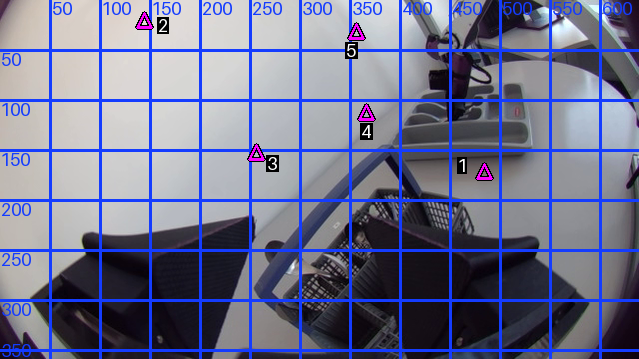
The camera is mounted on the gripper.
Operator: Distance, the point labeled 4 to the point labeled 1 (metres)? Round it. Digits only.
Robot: 0.58
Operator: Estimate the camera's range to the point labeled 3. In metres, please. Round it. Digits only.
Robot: 0.72
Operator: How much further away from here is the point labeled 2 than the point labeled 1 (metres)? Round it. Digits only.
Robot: 0.16
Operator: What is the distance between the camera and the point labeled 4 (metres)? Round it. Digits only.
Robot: 0.87
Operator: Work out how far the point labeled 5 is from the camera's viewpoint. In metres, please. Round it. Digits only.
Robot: 0.82
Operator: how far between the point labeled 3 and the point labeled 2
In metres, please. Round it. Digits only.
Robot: 0.64
